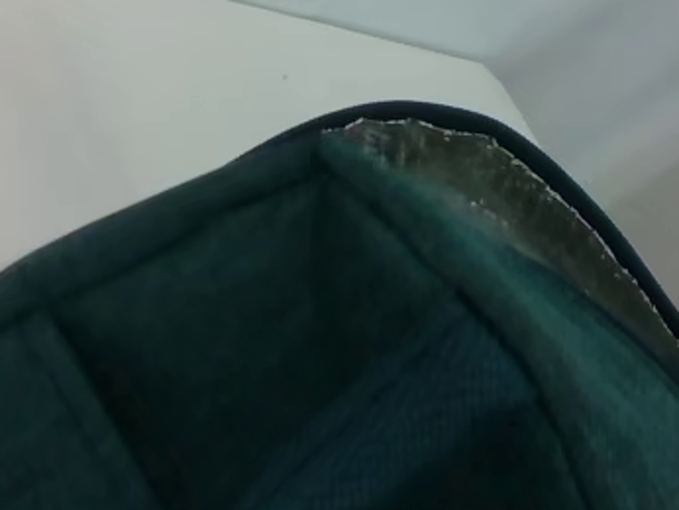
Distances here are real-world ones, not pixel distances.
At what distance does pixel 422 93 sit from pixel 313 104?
156 mm

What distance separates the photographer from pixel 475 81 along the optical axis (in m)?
0.877

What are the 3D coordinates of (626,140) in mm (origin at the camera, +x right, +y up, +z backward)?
(318, 127, -1317)

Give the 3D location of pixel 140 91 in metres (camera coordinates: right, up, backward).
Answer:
(-0.087, 0.072, -0.524)

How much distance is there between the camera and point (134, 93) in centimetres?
52.0

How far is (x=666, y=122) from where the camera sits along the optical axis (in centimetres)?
132.5

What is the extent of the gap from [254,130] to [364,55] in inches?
7.19

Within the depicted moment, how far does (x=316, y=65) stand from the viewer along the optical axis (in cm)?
68.1

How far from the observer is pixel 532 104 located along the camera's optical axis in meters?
1.043

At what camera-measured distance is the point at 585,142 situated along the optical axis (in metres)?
1.242

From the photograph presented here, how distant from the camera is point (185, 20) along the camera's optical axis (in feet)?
1.938

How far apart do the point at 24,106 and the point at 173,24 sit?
142mm

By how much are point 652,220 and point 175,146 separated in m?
1.164

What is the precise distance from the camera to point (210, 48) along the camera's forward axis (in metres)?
0.595

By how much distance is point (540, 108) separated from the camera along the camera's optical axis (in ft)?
3.489

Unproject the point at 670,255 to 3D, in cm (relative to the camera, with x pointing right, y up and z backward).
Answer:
(43.6, -0.1, -157.5)
